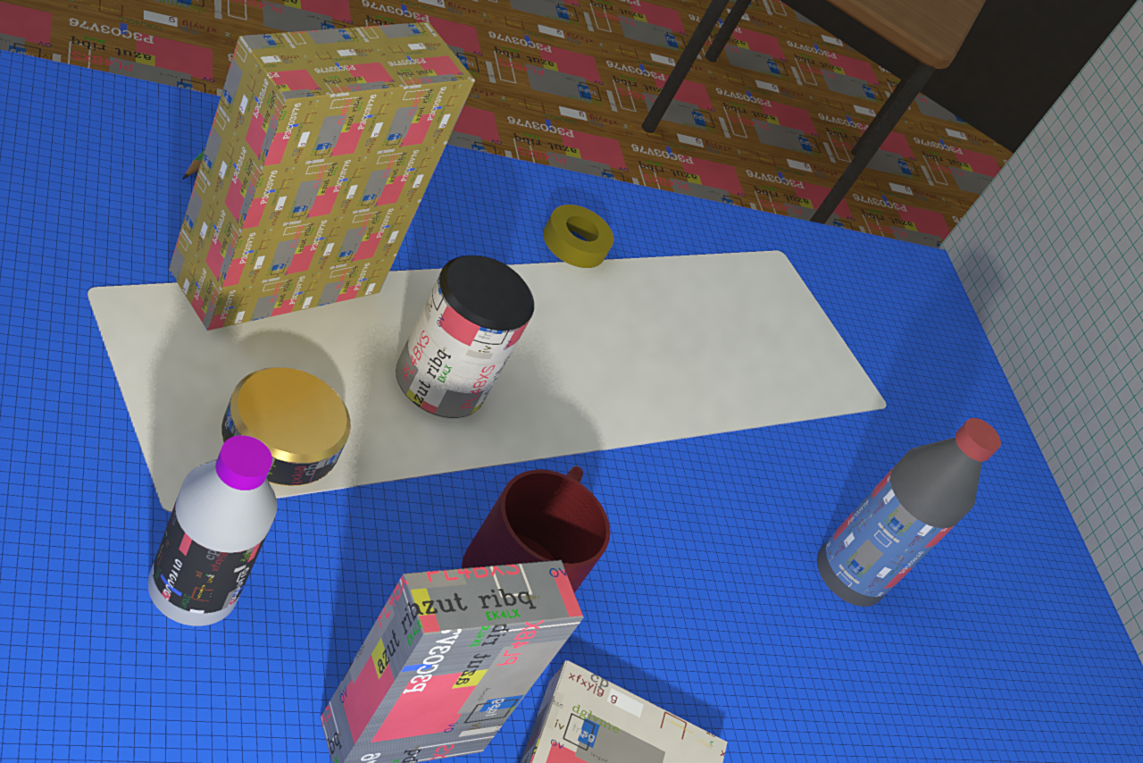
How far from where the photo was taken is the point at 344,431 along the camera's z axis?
39.65 inches

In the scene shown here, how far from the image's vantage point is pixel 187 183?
3.802 feet

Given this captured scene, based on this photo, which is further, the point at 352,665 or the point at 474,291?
the point at 474,291

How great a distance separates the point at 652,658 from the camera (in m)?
1.034

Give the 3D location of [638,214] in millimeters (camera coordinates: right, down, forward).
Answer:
(64, -159, 1379)

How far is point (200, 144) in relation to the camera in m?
1.196

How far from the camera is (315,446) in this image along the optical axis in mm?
988

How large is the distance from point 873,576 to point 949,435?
0.895 ft

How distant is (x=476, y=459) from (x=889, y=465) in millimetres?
407

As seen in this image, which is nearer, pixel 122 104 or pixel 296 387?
pixel 296 387

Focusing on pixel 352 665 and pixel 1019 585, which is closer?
pixel 352 665

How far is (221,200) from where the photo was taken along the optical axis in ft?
3.299

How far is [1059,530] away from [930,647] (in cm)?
24.4

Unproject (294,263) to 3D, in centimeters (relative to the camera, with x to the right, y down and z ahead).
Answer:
(-20.4, -8.7, 106.1)

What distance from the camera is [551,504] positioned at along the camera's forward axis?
102.7 centimetres

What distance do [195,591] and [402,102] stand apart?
355mm

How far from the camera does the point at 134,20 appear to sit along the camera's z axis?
2438mm
